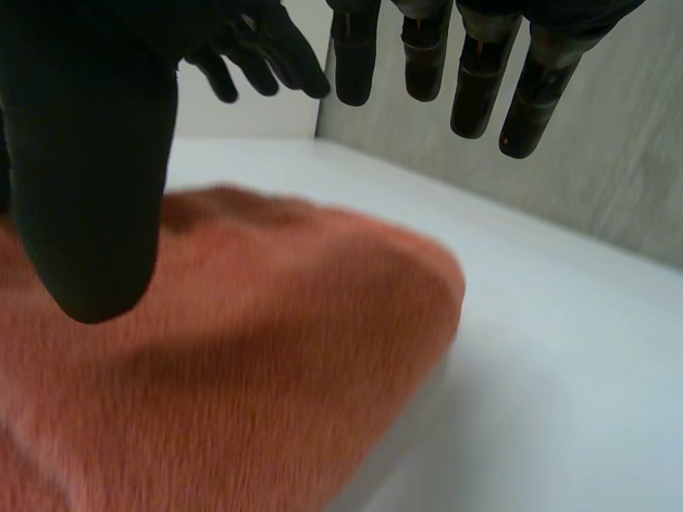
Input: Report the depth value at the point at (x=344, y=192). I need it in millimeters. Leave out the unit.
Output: 573
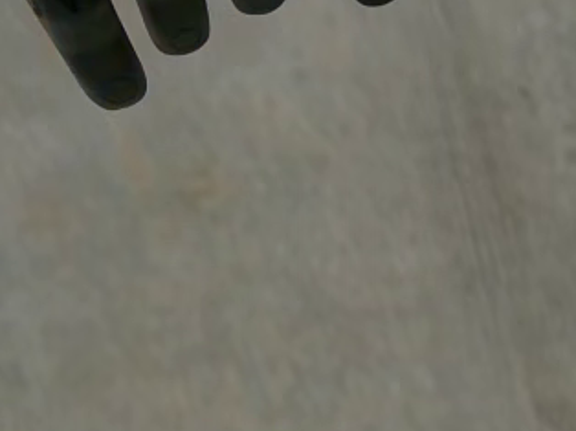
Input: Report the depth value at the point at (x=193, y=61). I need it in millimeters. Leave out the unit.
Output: 700
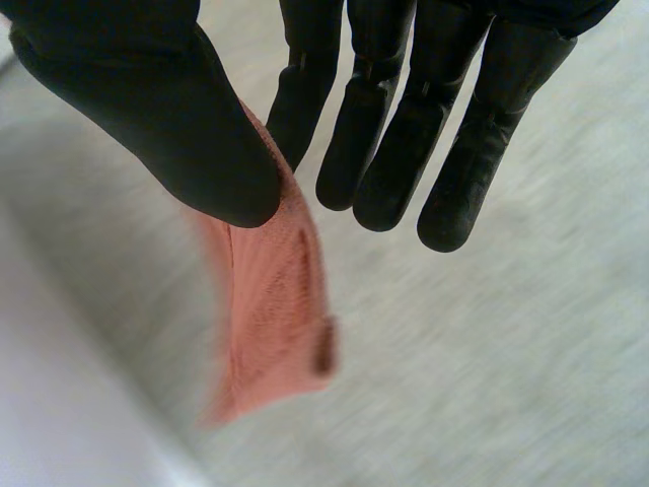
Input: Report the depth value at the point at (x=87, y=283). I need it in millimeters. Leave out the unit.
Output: 646
